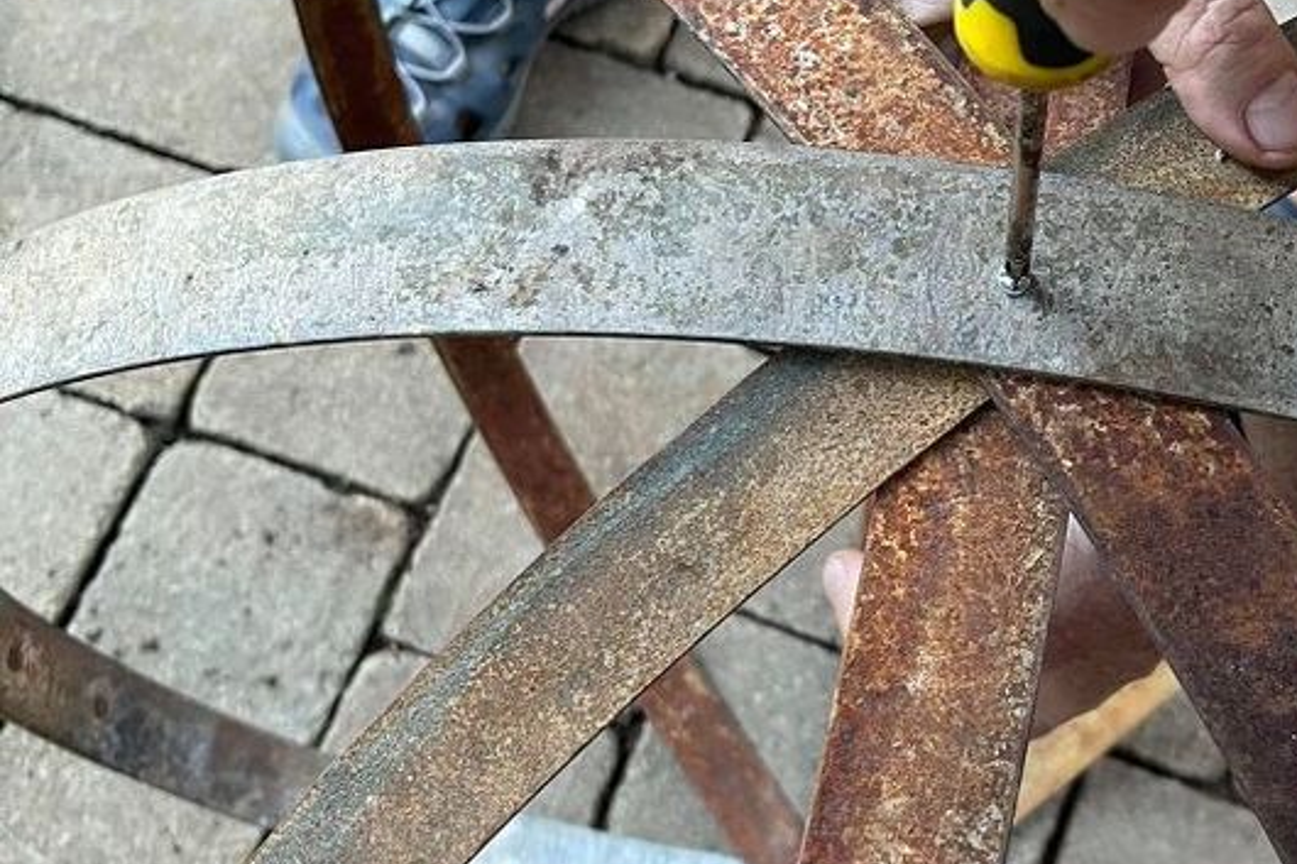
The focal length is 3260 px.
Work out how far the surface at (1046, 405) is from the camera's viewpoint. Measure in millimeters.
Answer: Estimated at 975 mm.
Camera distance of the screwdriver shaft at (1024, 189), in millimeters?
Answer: About 952 mm from the camera.
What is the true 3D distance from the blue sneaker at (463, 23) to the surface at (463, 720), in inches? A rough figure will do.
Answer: It comes to 25 in.
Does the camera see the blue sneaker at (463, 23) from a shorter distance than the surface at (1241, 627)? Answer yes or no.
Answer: no
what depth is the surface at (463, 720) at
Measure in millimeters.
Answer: About 969 mm from the camera.
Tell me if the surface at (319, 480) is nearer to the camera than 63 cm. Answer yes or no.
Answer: no
